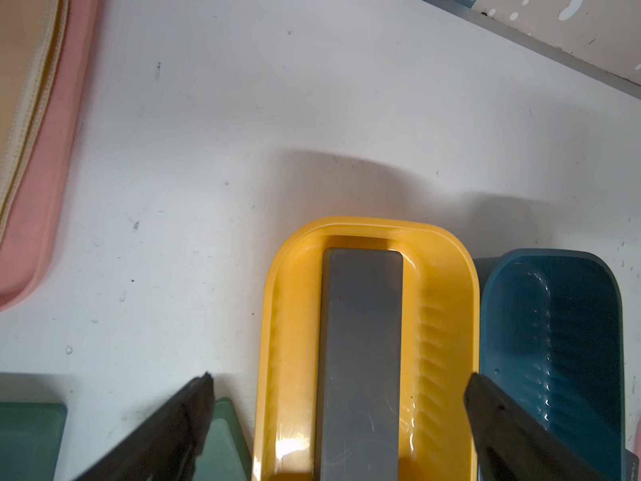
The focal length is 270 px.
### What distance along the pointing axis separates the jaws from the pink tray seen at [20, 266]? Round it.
9 centimetres.

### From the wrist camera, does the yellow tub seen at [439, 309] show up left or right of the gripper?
Right.

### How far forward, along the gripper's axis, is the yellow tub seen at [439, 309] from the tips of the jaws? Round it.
12 centimetres.

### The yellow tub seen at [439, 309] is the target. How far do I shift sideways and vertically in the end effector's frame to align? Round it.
9 centimetres right; 7 centimetres down.

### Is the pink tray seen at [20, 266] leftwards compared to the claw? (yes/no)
Yes.

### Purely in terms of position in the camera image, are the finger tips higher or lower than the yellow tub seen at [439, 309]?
Lower.

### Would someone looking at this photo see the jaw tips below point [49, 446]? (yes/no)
No.

